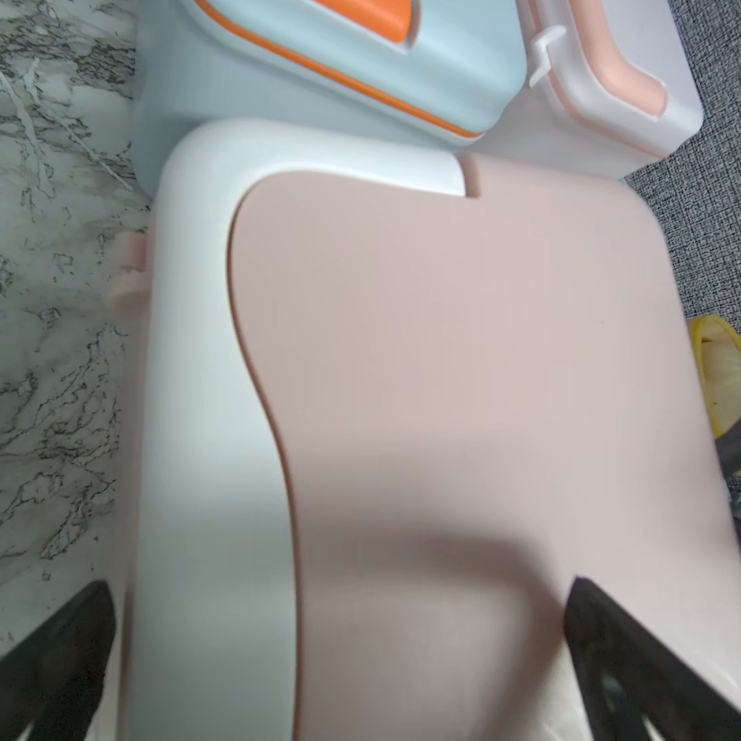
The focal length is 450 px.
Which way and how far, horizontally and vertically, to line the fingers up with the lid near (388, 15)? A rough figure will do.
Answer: Right 0.02 metres / up 0.11 metres
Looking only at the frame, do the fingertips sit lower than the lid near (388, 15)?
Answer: Yes
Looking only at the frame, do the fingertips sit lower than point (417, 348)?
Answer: Yes
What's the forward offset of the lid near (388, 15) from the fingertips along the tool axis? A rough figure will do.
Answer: Approx. 0.13 metres
